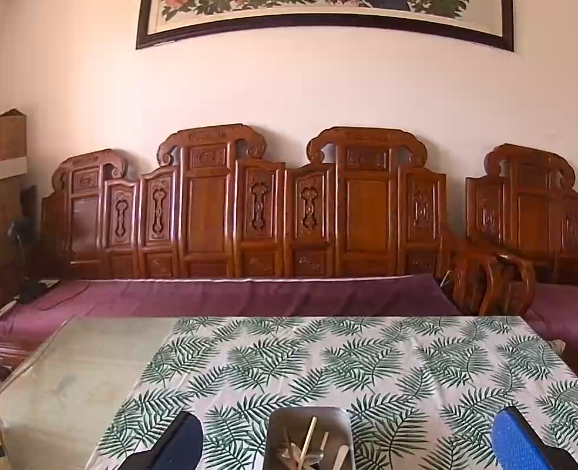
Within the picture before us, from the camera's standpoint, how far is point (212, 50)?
155.6 centimetres

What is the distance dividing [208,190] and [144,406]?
1.156 metres

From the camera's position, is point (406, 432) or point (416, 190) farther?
point (416, 190)

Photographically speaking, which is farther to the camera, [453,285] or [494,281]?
[453,285]

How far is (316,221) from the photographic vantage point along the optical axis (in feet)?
5.126

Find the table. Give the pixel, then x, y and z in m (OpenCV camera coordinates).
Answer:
(73, 370), at (-0.527, 0.282, 0.707)

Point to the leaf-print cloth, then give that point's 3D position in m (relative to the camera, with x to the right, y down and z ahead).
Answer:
(408,382), at (0.228, 0.281, 0.626)

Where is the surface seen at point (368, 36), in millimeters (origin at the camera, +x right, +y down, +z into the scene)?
(313, -934, 1465)

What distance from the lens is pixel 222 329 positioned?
2.879 ft

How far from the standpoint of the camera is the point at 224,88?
1.590 metres

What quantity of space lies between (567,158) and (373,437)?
68.51 inches

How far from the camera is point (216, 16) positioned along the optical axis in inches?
59.04

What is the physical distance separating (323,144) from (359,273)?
1.924 ft

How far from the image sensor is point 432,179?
150.1 cm

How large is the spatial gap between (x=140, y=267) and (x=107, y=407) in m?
1.142

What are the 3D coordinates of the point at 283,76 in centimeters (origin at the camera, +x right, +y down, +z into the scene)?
(-4.9, -73.0, 155.1)

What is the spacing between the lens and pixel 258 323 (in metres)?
0.899

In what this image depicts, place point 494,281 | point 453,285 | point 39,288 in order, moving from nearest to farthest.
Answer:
1. point 494,281
2. point 453,285
3. point 39,288

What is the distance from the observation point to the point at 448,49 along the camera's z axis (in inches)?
56.05
